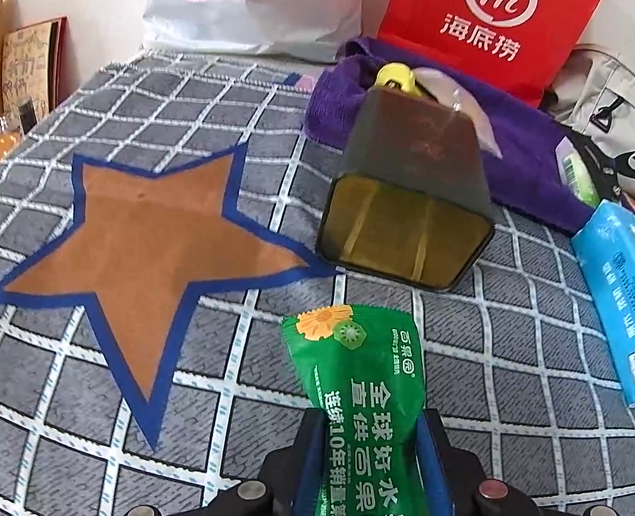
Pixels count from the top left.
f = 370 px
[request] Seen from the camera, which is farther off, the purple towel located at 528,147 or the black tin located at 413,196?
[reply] The purple towel
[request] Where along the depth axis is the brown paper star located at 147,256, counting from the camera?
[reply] 18.1 centimeters
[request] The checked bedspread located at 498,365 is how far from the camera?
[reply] 17.8 centimeters
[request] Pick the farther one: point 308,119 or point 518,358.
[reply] Point 308,119
